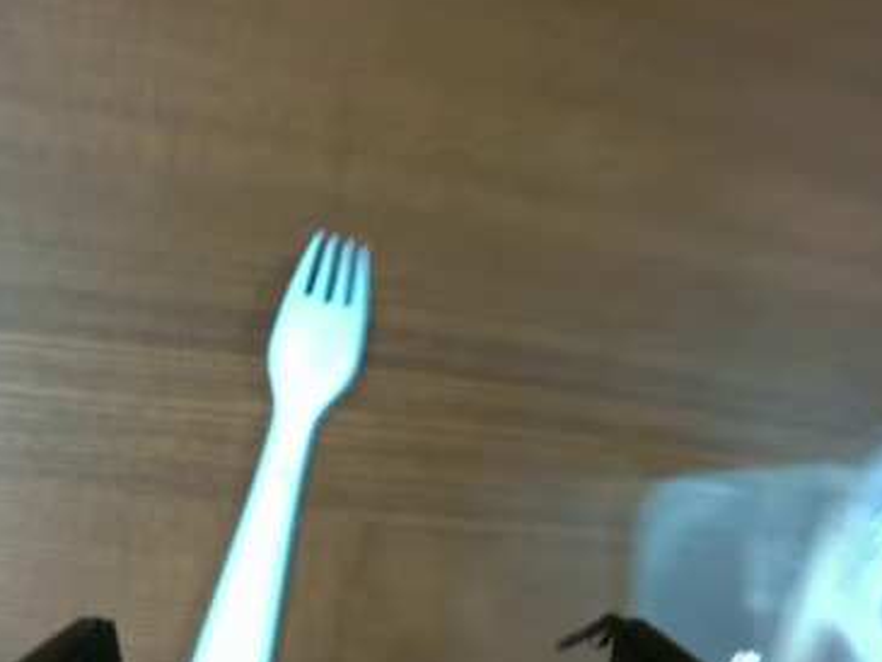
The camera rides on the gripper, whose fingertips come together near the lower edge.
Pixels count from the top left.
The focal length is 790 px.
Could you work out how far sideways the hand has to go to line up with the white plastic fork seen at <322, 320>?
=> 13 mm left
Does the TCP fall short of the white plastic fork seen at <322, 320> after 300 mm along its heading?
A. Yes B. No
=> B.
